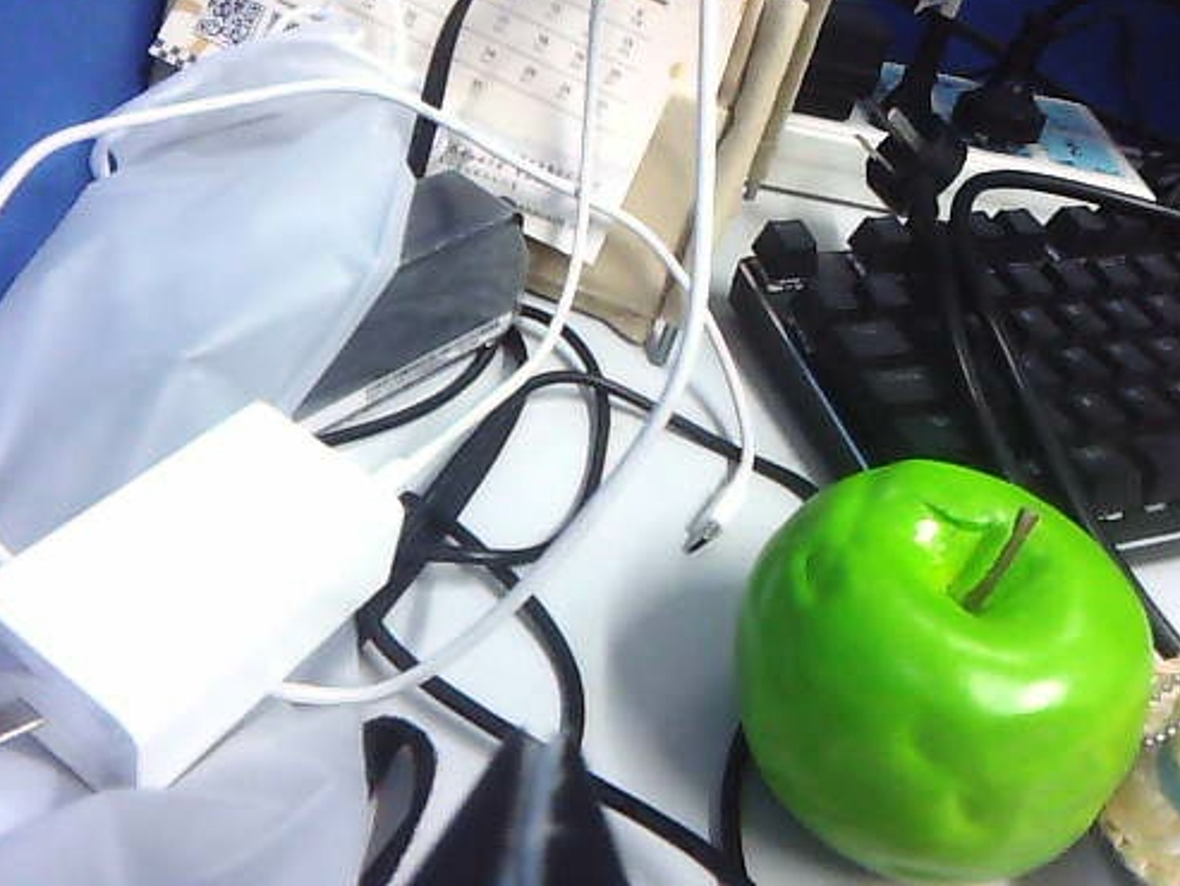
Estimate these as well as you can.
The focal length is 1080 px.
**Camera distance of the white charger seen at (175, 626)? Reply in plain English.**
The distance from the camera to the white charger seen at (175, 626) is 0.195 metres.

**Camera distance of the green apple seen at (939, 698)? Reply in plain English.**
The distance from the camera to the green apple seen at (939, 698) is 0.193 metres.

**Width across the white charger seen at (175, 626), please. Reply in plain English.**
The true width of the white charger seen at (175, 626) is 0.049 metres.

